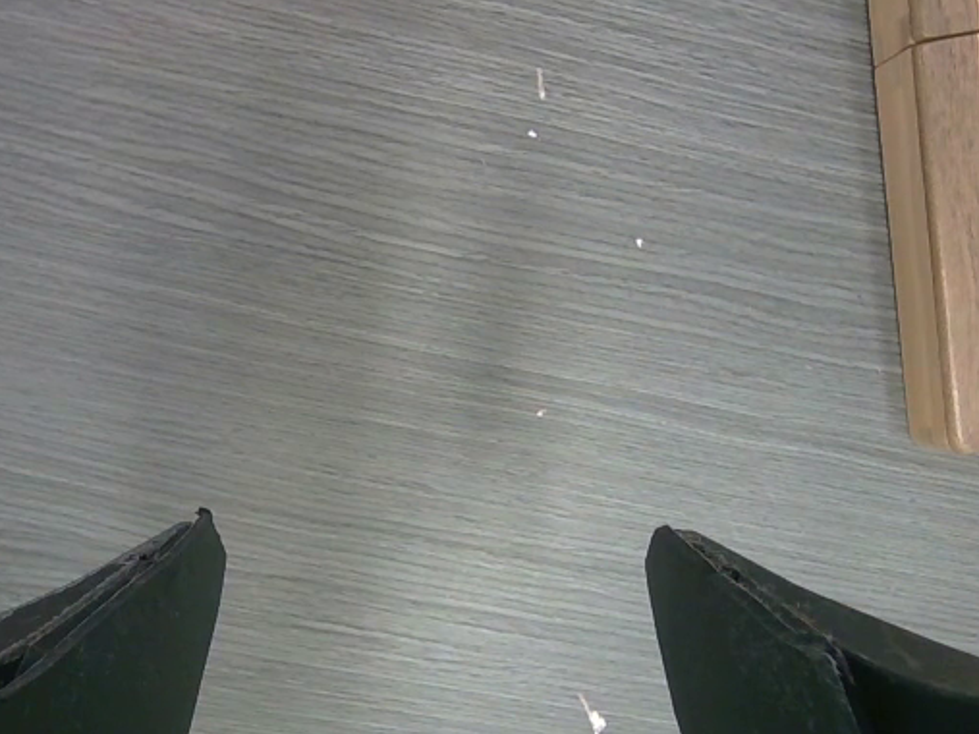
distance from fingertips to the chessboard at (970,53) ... 25.3 cm
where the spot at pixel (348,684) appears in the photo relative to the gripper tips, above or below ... below
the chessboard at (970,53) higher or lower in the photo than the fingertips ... higher
